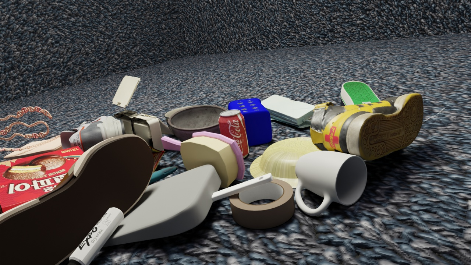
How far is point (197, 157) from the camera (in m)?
0.620
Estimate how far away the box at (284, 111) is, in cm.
88.7
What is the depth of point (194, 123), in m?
0.780
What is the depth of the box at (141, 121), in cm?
80.6
